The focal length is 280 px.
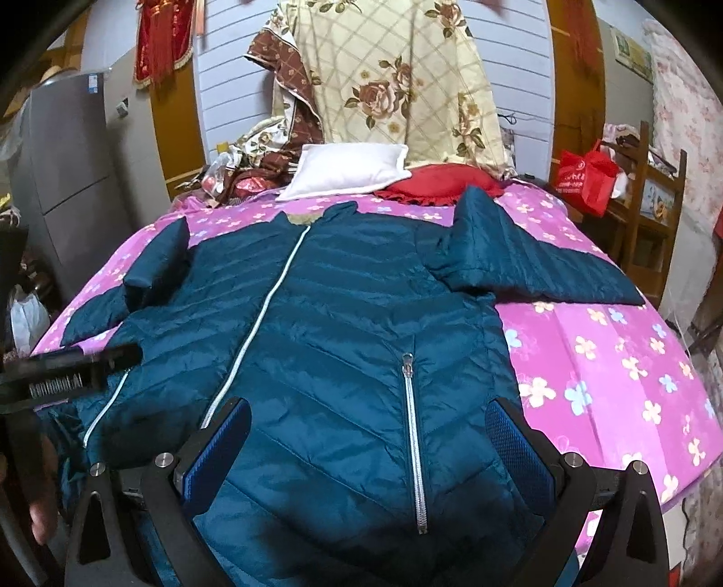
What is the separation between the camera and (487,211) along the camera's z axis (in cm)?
37.5

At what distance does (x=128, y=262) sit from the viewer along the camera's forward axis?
59.4 centimetres

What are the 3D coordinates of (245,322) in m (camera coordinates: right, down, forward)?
(-0.147, 0.003, 0.325)

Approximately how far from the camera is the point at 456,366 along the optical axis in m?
0.251

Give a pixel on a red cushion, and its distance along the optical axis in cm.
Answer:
[438, 181], 73.1 cm

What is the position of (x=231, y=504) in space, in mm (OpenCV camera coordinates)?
(-90, 126, 144)

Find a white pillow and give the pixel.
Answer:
(348, 170)

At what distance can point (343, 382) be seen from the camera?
24.3 cm

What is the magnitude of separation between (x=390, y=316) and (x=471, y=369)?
0.372 feet

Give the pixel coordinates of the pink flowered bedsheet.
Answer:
[609,361]

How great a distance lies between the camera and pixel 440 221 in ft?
1.964

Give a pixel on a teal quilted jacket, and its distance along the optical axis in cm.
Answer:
[339,316], 32.0 cm

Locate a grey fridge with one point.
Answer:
(68, 158)

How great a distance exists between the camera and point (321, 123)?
918 mm

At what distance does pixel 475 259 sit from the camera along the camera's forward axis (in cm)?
33.6

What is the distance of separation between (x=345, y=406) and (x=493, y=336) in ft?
0.560

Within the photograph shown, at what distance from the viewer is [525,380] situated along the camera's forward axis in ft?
0.832

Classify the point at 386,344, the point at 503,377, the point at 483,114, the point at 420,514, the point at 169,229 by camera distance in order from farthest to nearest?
the point at 483,114 > the point at 169,229 > the point at 386,344 > the point at 503,377 > the point at 420,514

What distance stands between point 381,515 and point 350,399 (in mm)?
102

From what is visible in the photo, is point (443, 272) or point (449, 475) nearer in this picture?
point (449, 475)

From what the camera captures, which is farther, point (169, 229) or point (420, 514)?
point (169, 229)

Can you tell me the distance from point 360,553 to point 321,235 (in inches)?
19.05

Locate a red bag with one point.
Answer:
[587,176]
